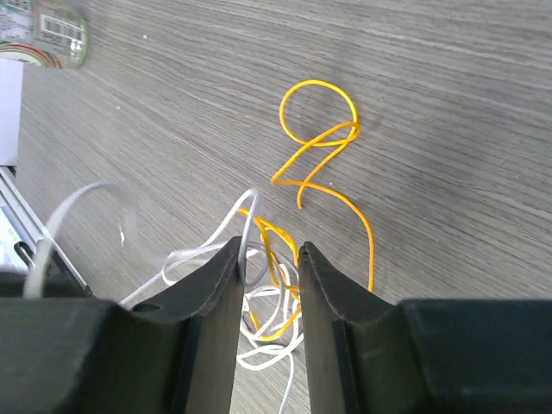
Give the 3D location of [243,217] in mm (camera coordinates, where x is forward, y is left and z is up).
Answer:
(233, 23, -8)

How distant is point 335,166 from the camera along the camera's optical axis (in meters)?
0.187

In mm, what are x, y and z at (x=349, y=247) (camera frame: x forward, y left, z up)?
(186, -40, -22)

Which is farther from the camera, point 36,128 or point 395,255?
point 36,128

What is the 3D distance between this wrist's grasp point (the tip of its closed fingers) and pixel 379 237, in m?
0.061

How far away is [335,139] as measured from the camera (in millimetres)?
186

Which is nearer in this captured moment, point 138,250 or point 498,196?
point 498,196

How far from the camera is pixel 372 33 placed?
0.169m

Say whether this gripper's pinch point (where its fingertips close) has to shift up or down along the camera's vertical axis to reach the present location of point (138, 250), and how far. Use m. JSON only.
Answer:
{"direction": "down", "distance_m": 0.024}

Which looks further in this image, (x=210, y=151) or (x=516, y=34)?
(x=210, y=151)

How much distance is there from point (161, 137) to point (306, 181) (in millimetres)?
148

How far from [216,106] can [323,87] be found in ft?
0.282

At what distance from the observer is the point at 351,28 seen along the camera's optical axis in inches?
6.90

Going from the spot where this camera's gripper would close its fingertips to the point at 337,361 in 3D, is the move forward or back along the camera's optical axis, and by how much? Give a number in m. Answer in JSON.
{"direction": "back", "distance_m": 0.094}

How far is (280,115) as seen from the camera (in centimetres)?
20.2

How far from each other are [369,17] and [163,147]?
0.188 m

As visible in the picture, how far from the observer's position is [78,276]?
1.337ft

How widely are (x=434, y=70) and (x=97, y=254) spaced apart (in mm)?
369

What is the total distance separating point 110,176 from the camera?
34.1cm

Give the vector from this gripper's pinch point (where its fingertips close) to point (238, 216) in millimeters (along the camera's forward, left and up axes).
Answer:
(86, 24, 11)

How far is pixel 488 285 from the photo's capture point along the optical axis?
14.7 centimetres

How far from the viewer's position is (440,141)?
15.4 centimetres

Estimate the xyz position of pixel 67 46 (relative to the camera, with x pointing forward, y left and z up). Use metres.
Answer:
(0.335, 0.210, 0.161)

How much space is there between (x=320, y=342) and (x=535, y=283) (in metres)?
0.117

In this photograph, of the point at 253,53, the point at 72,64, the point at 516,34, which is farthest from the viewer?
the point at 72,64

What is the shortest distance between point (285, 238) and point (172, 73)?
0.544 feet

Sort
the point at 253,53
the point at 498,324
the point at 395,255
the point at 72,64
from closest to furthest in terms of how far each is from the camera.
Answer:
the point at 498,324 → the point at 395,255 → the point at 253,53 → the point at 72,64
